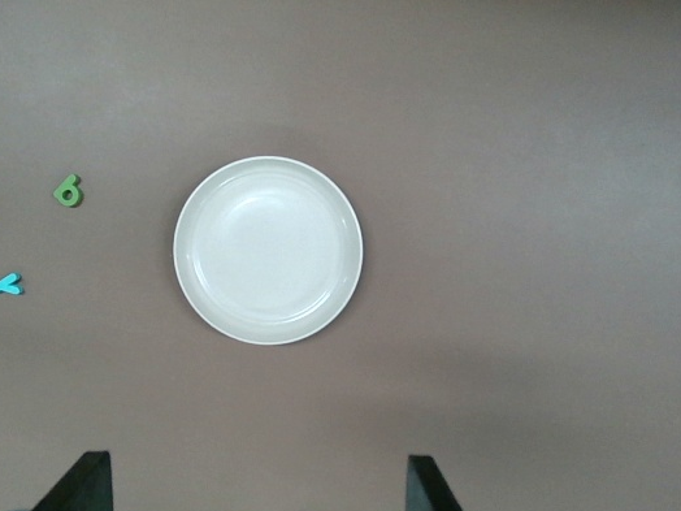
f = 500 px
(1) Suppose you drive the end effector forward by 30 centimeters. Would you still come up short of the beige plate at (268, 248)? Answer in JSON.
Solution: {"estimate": true}
